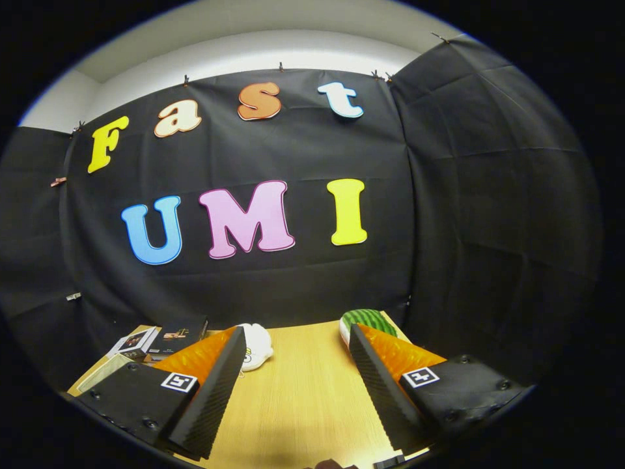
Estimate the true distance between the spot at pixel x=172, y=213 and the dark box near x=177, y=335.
about 22.3 inches
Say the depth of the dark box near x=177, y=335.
about 20.5 inches
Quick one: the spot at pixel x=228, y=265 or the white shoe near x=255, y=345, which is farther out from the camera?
the spot at pixel x=228, y=265
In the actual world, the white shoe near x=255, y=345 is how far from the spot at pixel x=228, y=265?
about 17.1 inches
